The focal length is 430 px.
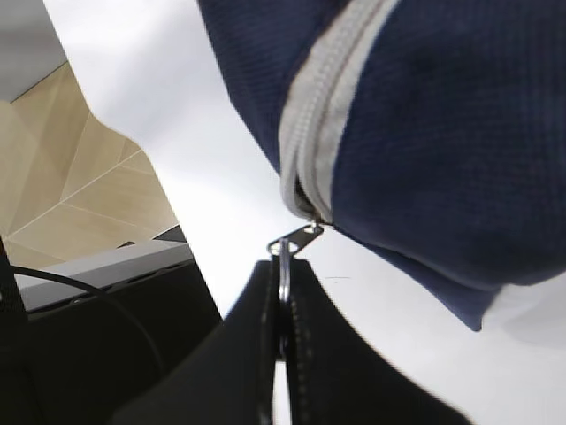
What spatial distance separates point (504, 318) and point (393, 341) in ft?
0.20

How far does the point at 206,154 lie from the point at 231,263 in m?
0.08

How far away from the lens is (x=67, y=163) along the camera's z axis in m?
1.29

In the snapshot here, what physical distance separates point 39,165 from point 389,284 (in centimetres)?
134.7

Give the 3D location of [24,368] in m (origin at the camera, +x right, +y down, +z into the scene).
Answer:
(-0.293, 0.194, 0.491)

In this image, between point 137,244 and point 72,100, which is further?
point 72,100

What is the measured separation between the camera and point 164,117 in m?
0.31

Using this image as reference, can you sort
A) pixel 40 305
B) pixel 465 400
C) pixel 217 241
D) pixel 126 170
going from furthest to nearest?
pixel 126 170, pixel 40 305, pixel 217 241, pixel 465 400

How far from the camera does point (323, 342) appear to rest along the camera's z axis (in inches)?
3.05

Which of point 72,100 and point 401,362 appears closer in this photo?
point 401,362

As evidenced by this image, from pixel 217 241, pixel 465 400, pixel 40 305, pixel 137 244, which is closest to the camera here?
pixel 465 400

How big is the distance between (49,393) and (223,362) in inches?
21.51

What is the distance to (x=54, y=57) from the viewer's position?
1.31m

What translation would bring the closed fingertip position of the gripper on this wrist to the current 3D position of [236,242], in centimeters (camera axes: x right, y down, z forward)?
(-3.0, 0.4, 16.1)

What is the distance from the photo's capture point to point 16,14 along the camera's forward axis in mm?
1116

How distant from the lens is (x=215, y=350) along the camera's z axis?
0.07 meters

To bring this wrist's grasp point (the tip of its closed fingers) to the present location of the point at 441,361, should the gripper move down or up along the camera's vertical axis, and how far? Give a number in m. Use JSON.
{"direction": "down", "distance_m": 0.064}

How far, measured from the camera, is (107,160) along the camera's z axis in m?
1.25

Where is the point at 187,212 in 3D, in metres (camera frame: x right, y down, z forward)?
(-0.066, 0.011, 0.294)

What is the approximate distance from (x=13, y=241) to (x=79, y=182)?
27.5 cm

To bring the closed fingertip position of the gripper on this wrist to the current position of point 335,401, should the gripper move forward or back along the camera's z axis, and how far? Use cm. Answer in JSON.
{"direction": "back", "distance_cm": 6.1}

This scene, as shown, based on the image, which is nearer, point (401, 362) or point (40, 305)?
point (401, 362)

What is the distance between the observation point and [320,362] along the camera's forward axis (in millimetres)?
71

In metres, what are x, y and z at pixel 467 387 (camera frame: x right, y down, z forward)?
(0.097, 0.101, 0.233)

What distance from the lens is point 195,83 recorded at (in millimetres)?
309

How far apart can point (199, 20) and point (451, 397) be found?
28.9cm

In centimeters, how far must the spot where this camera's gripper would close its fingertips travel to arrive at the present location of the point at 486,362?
16.7
